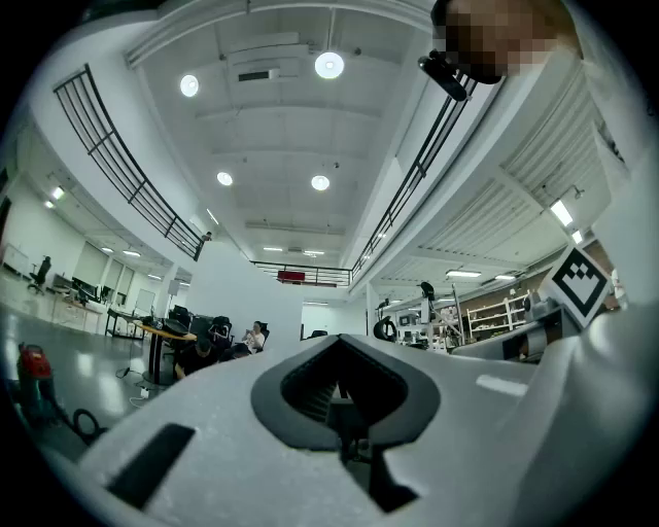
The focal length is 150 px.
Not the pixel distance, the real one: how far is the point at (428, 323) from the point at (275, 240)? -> 8.527 meters
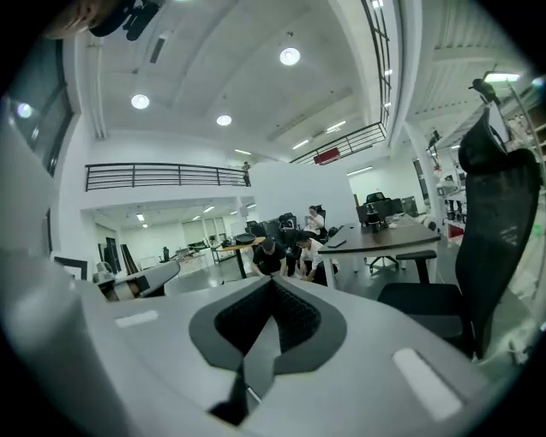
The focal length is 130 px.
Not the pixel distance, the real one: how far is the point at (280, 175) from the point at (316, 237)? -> 2.786 meters
